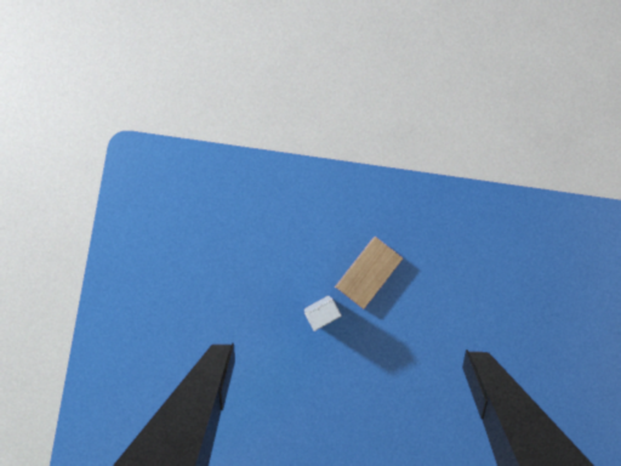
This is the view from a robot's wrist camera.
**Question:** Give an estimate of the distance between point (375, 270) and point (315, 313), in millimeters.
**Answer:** Around 74 mm

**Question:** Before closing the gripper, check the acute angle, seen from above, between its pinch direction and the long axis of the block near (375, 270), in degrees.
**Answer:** Around 53°

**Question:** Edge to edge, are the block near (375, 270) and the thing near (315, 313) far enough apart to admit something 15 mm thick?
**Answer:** No

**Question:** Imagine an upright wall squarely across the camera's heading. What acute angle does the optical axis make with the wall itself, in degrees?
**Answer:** Around 5°

